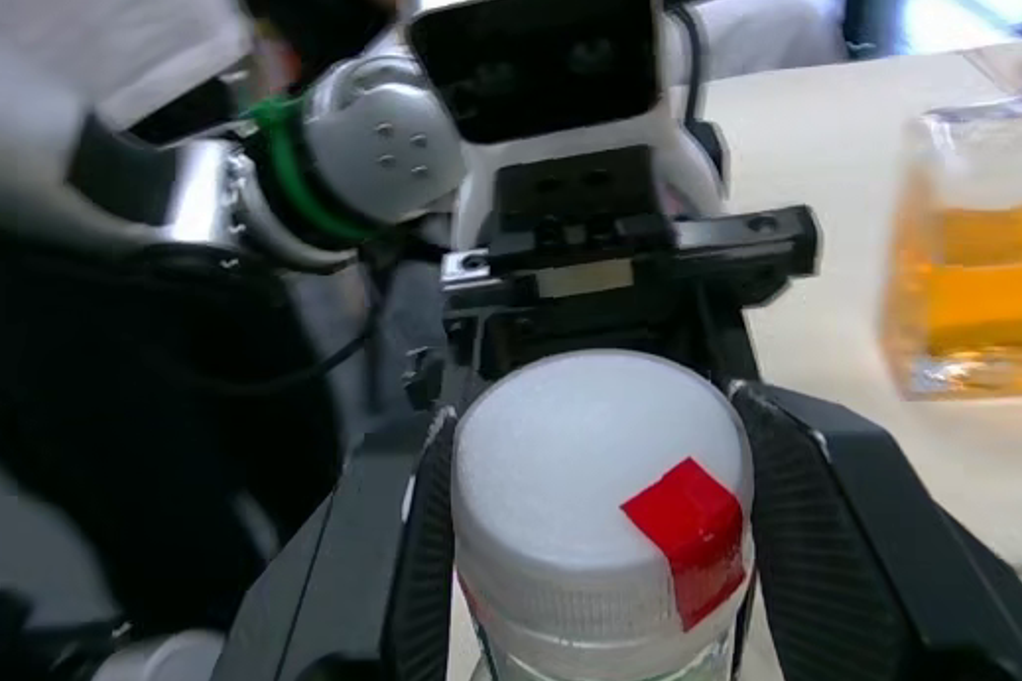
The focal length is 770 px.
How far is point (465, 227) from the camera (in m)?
0.17
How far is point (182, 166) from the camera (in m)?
0.32
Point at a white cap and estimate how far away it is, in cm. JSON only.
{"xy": [603, 473], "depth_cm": 8.5}
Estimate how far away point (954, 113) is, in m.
0.30
